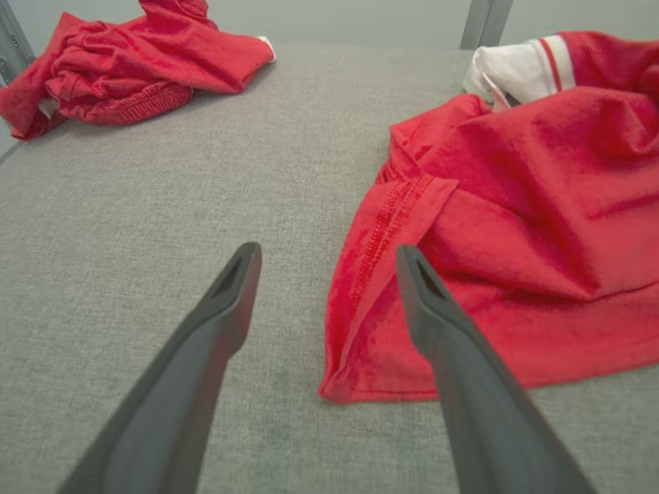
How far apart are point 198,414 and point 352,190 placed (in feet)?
0.56

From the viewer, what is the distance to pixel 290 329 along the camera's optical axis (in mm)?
163

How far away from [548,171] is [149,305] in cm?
21.0

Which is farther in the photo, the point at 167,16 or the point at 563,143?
the point at 167,16

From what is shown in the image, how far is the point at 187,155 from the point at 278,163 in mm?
70

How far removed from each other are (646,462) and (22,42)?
3.889ft

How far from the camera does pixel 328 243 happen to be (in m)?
0.19

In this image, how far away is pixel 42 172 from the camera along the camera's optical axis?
23.6 centimetres

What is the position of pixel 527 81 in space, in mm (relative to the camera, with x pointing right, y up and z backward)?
(149, 125, -247)

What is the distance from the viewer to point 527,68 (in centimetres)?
24.4

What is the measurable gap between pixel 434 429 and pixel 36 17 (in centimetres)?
106.8

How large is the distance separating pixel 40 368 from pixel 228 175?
0.483 ft

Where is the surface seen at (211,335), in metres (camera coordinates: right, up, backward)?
(-0.025, -0.019, -0.072)

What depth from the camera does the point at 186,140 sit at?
0.826ft

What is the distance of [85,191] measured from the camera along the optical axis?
8.58 inches

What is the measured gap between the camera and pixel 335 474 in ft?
0.44

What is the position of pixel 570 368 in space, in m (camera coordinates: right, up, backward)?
(0.108, -0.054, -0.151)

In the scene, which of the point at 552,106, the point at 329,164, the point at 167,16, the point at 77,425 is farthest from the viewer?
the point at 167,16

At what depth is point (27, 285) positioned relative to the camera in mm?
174

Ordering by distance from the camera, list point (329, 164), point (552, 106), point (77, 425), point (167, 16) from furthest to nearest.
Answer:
point (167, 16) → point (329, 164) → point (552, 106) → point (77, 425)

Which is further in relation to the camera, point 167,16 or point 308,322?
point 167,16

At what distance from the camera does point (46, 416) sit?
13.9 centimetres
